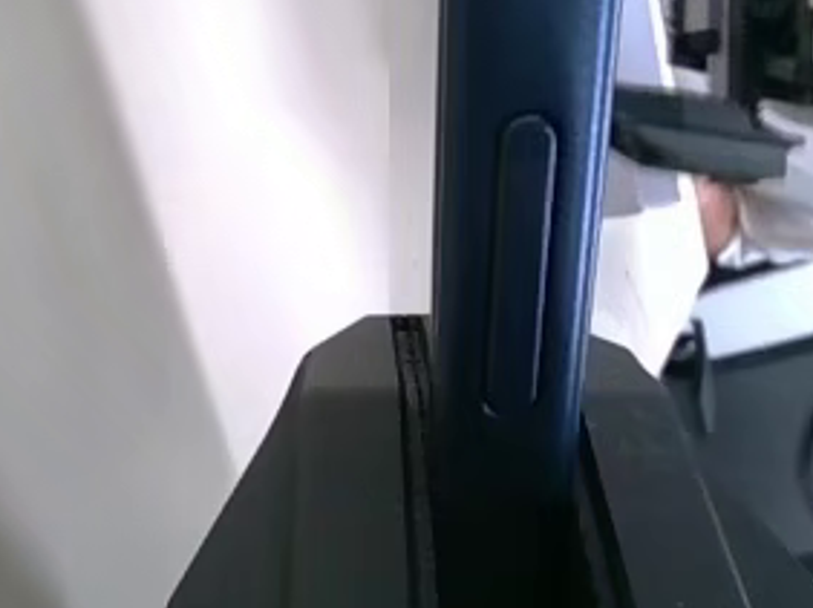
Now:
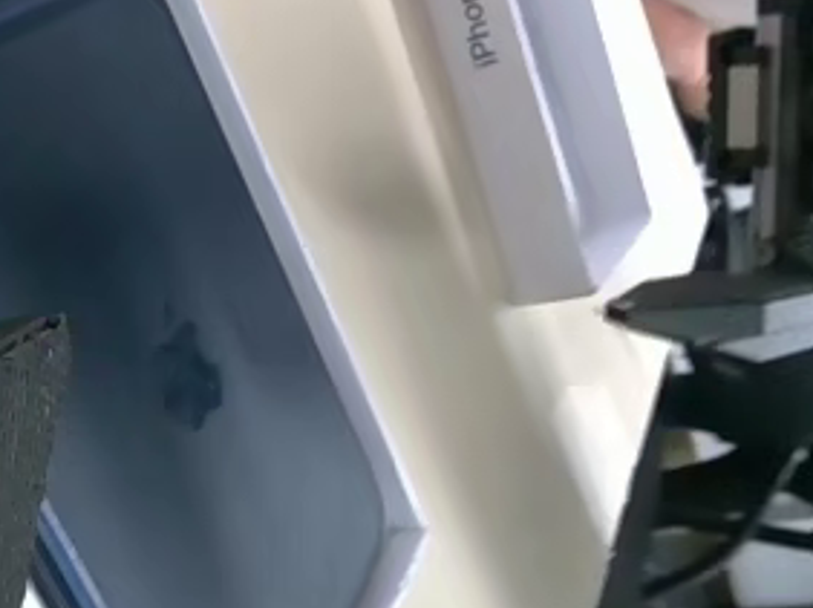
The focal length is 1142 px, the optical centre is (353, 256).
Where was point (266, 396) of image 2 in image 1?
hidden
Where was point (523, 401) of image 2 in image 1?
hidden
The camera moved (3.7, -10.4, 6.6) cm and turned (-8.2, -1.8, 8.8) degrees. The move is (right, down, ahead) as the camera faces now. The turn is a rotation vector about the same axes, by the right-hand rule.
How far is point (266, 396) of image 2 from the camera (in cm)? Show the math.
In image 1: hidden, so can't triangulate
Depth by eye ≈ 19.7 cm
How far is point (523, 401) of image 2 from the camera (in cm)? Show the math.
In image 1: hidden, so can't triangulate
Depth by eye ≈ 35.0 cm
